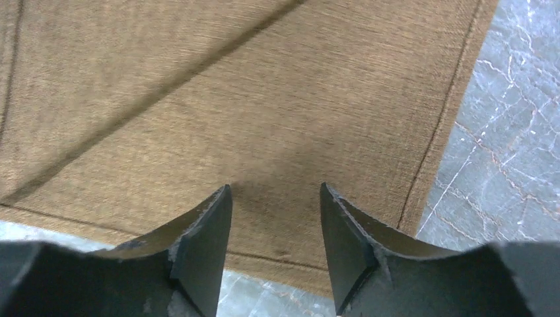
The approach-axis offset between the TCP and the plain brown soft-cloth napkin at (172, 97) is 1.6 inches.
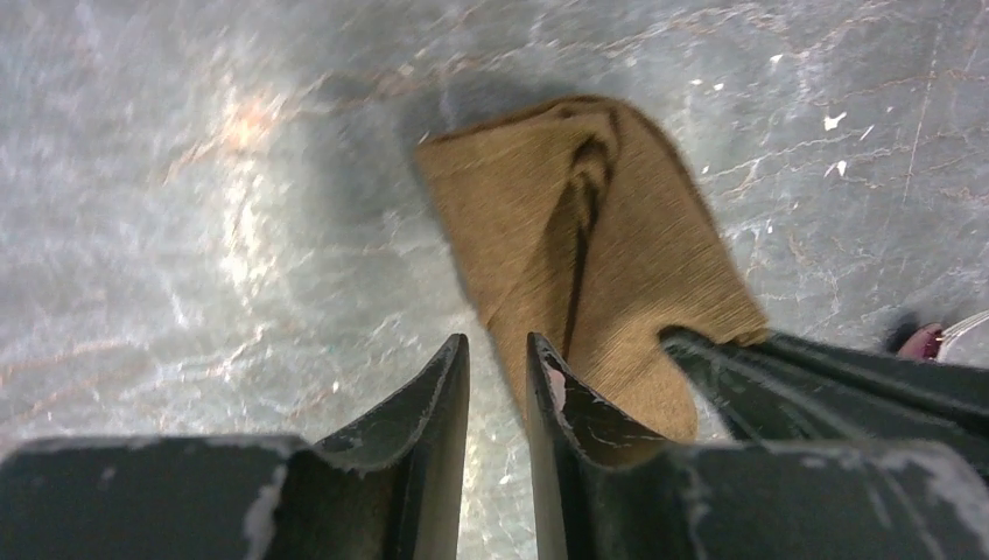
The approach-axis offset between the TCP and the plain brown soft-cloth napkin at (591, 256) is 1.3 inches.
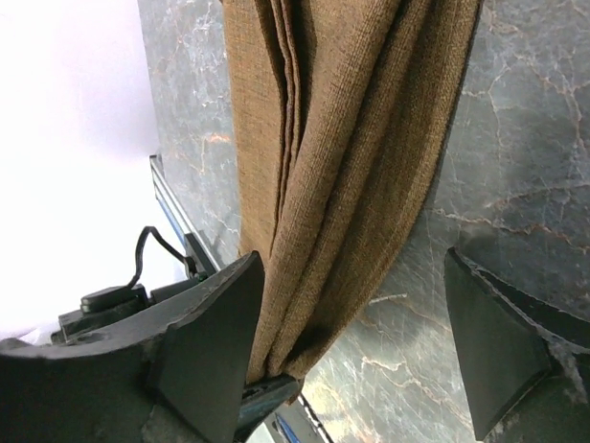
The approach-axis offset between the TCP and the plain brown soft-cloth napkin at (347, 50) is 1.8 inches.
